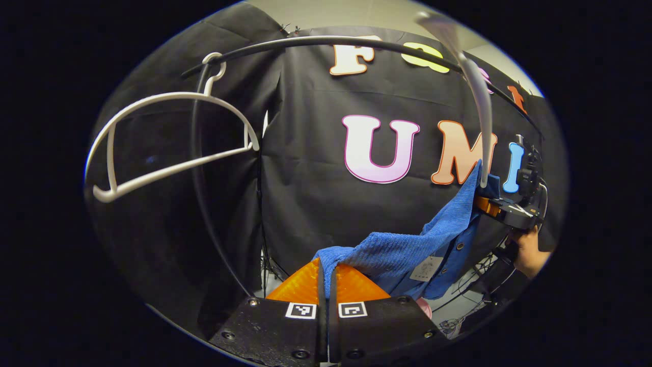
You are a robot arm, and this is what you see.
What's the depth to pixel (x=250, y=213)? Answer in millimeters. 687 mm.
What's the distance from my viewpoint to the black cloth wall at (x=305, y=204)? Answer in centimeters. 73 cm.
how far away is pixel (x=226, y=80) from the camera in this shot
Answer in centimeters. 35 cm.
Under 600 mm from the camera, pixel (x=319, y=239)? No.
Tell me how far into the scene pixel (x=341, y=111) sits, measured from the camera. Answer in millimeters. 638 mm.
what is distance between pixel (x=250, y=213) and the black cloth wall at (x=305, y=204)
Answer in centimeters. 26 cm.
